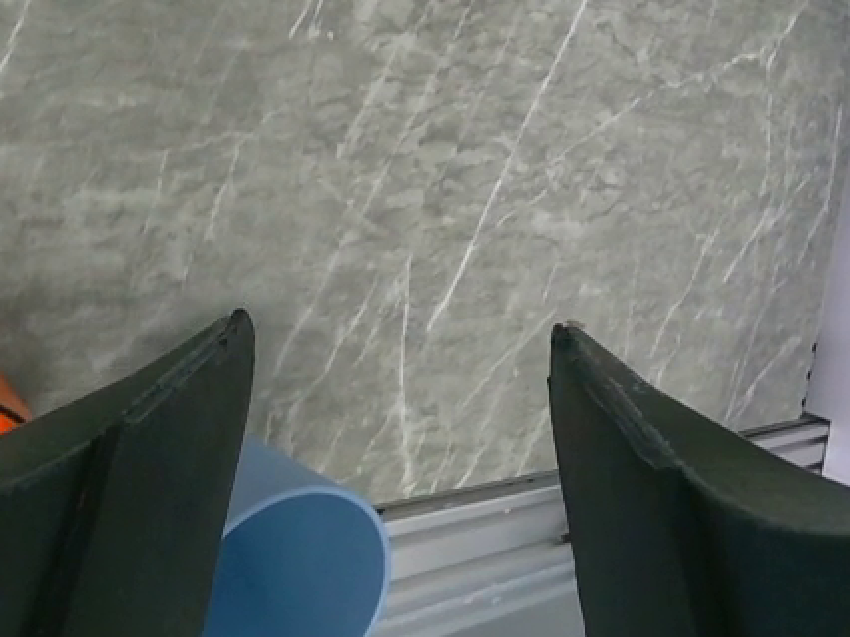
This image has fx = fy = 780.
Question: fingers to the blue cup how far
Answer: about 20.8 cm

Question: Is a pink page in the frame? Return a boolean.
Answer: false

